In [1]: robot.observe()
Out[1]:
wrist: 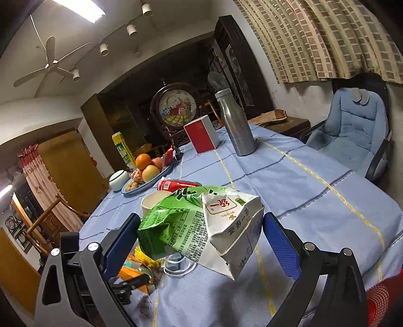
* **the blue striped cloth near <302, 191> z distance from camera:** 231 mm
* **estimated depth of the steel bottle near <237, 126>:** 437 mm
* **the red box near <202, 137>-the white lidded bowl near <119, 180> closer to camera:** The red box
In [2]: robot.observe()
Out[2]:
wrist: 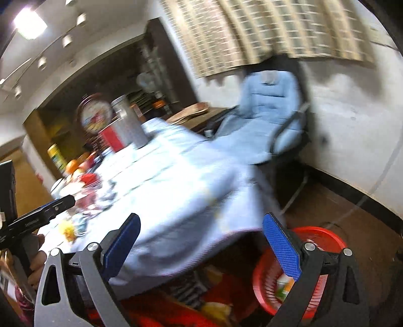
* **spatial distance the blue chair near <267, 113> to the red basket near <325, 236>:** 825 mm
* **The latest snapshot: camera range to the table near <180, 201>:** 206 mm
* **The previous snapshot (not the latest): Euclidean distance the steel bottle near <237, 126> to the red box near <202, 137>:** 236 mm
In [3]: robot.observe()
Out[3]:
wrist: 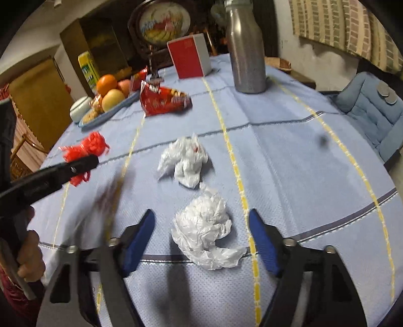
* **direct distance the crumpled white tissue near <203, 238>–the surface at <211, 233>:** 7 mm
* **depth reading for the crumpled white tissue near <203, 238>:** 103 mm
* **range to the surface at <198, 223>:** 106 mm
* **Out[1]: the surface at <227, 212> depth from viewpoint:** 94 mm
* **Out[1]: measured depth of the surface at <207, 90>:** 4351 mm
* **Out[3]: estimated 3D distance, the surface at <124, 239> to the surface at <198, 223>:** 53 mm
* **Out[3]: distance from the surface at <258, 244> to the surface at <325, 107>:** 266 mm
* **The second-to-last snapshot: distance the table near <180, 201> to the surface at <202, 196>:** 31 mm
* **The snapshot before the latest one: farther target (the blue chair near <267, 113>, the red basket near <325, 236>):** The blue chair
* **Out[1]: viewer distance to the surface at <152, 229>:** 98 mm
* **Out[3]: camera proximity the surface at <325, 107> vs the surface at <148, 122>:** The surface at <325, 107>
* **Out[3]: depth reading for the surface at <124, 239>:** 74 mm
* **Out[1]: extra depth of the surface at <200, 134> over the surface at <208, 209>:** 544 mm
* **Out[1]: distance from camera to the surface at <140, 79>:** 3340 mm
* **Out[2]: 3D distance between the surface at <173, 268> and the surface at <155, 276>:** 34 mm
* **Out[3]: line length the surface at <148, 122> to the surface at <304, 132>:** 286 mm
